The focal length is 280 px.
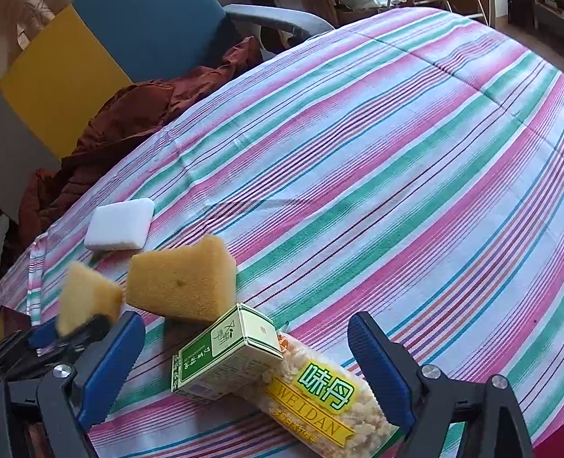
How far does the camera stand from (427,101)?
239 millimetres

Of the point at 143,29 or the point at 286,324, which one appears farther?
the point at 143,29

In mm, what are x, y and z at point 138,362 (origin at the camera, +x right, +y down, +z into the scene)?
(-122, 118, 198)

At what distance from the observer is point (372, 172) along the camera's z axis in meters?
0.221

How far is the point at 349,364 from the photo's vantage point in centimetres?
15.6

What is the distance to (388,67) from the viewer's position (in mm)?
284

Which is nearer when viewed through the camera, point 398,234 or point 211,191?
point 398,234

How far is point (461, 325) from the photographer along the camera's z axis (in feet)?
0.465

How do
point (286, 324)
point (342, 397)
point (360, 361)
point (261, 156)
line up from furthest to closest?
point (261, 156), point (286, 324), point (342, 397), point (360, 361)

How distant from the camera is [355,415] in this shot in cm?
12.1

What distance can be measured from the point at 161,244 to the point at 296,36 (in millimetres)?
499

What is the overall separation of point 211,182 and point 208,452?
0.247m

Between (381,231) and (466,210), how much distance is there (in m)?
0.072

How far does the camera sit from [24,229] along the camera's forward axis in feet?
1.433

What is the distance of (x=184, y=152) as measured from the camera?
12.56 inches

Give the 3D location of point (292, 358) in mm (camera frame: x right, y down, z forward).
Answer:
(8, 76, 150)

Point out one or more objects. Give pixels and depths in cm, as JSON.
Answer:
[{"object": "Weidan snack bag", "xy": [326, 402], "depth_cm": 13.0}, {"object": "green carton", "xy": [227, 357], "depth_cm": 13.2}, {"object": "blue-and-yellow chair", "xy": [108, 38], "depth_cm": 56.1}]

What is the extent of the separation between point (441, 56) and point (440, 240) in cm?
27.2
